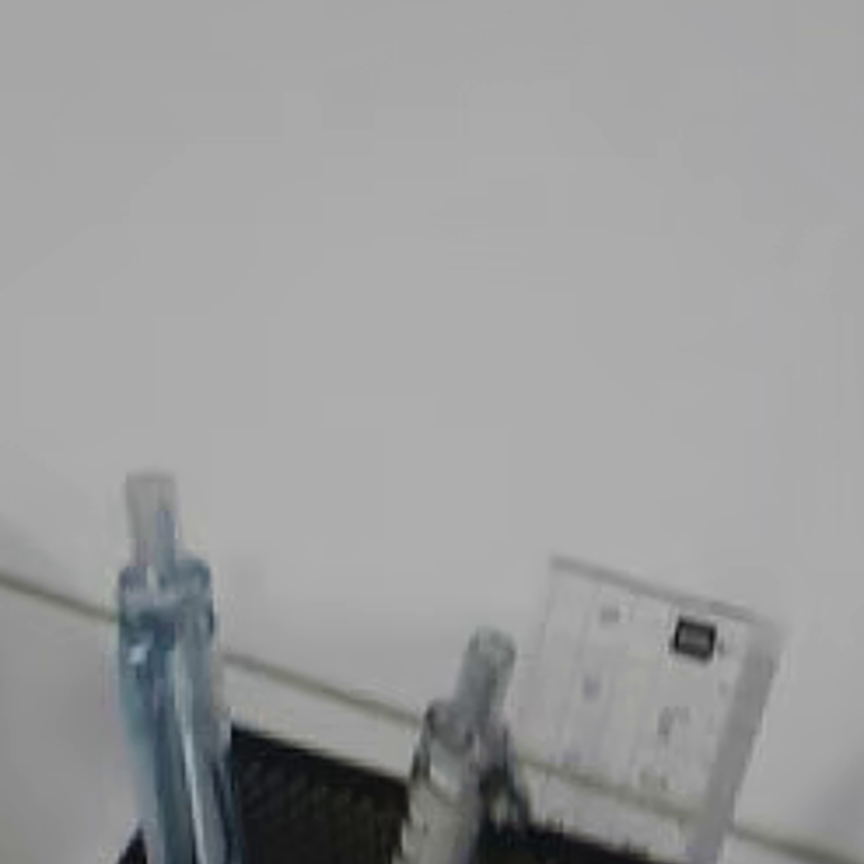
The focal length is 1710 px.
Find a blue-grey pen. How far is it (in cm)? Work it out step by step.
Location: (169, 627)
Edges: (127, 727), (224, 715)
Span in the image = √((224 - 127)² + (727 - 715)²) = 98 px
True span ≈ 1.1 cm
Distance = focal length · true span / span in the image = 1710 · 1.1 / 98 = 19.2 cm
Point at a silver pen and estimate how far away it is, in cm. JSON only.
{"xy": [463, 732], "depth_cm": 20.7}
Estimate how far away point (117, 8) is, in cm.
49.8
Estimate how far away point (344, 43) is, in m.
0.494
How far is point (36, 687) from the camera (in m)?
0.355
